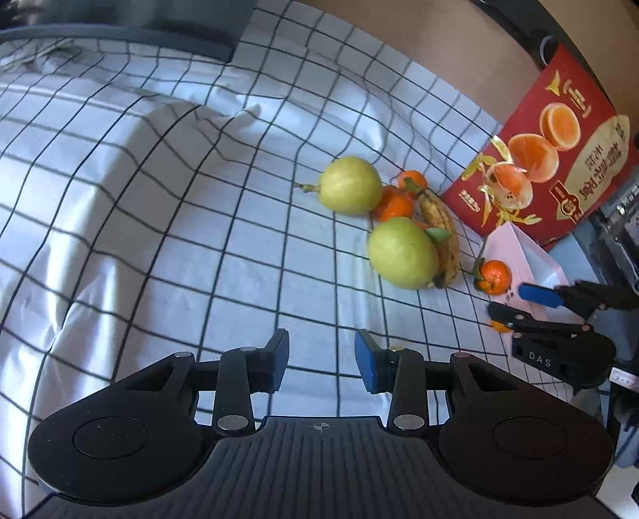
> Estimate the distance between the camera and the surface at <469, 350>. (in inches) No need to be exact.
11 inches
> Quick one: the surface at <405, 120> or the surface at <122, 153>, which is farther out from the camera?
the surface at <405, 120>
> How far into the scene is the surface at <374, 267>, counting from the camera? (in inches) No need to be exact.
10 inches
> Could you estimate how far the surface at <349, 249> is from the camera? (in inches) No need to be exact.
11 inches
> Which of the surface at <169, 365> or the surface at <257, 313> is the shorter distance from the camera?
the surface at <169, 365>
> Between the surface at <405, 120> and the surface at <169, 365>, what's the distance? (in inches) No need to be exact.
17 inches
